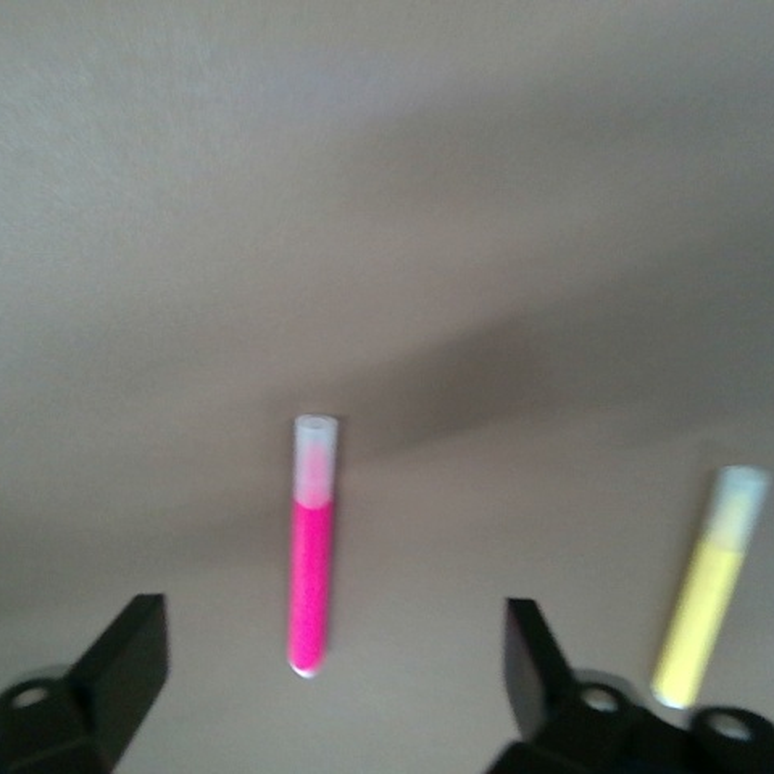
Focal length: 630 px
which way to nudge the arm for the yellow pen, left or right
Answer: That's right.
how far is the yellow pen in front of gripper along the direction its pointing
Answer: Approx. 4.4 in.
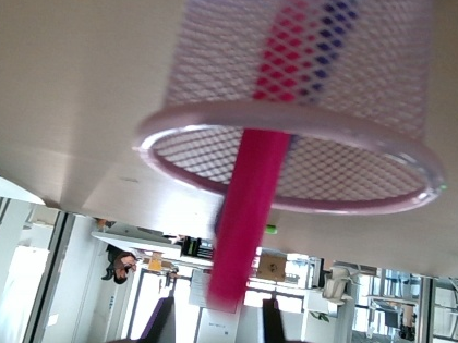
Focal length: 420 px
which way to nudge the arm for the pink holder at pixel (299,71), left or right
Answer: That's right.
